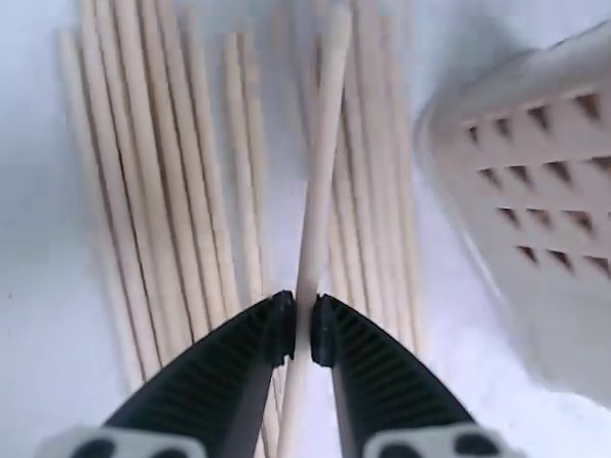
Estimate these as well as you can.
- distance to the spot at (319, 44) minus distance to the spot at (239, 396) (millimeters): 105
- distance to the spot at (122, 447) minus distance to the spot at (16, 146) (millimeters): -90
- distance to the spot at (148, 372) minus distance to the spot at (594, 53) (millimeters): 58
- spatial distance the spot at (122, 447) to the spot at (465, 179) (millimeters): 169
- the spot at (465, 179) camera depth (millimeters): 201
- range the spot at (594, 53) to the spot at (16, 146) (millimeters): 184
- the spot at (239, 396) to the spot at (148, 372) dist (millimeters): 106
